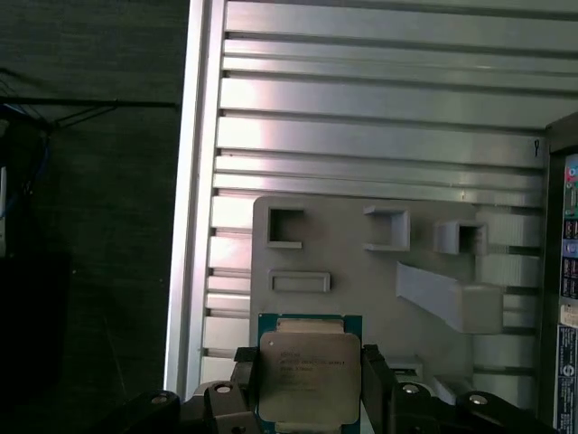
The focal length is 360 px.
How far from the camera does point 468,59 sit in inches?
14.11

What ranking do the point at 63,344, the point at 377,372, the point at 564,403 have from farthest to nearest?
1. the point at 63,344
2. the point at 564,403
3. the point at 377,372

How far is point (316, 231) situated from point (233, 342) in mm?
136

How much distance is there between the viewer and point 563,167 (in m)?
0.336

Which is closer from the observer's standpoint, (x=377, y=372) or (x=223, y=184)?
(x=377, y=372)

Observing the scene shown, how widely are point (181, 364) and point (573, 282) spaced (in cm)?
37.5

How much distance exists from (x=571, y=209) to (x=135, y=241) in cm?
116.8

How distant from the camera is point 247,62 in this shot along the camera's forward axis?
36.1cm

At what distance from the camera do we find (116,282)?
1196 millimetres

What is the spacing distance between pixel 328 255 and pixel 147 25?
1.257 meters

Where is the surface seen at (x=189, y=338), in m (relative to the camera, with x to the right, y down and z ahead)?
(-0.098, 0.117, 0.355)

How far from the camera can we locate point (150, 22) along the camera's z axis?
123.8 cm

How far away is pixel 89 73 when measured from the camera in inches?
48.74

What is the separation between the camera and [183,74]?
1227mm

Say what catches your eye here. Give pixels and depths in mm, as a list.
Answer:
- grey fixture (361, 262): 348 mm
- cpu (308, 377): 150 mm

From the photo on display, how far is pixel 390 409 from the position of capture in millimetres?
105

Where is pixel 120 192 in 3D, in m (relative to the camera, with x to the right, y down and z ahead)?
(-0.566, -0.097, 1.212)

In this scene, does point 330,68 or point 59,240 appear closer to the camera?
point 330,68
